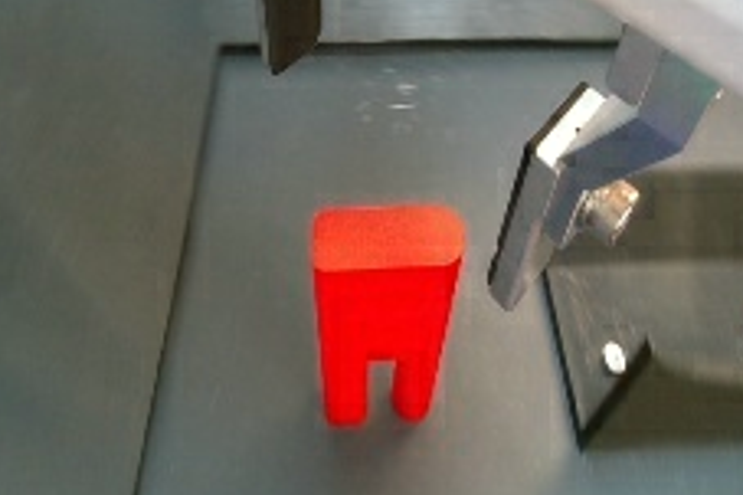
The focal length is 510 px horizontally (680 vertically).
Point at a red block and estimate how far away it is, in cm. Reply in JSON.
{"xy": [384, 280], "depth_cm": 17.5}
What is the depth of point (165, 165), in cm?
29.8
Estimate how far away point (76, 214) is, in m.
0.246
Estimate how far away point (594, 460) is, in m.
0.243
